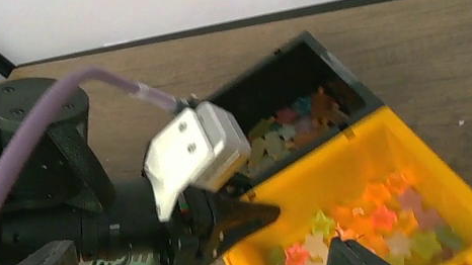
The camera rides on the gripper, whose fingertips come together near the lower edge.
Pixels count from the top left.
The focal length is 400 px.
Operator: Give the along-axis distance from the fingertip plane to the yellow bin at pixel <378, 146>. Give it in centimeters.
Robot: About 19.9 centimeters, forward only.
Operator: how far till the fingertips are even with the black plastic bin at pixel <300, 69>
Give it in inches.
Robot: 12.5 inches in the pointing direction.
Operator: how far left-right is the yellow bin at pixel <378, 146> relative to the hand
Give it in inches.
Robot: Looks like 5.4 inches right.
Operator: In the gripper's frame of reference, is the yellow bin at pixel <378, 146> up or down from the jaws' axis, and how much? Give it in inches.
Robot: Move 3.0 inches down.
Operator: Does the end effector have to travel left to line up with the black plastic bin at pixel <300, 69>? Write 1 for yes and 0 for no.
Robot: 0
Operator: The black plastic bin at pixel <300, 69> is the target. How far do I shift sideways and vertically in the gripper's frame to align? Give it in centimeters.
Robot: Go 10.1 centimeters right and 5.2 centimeters down.
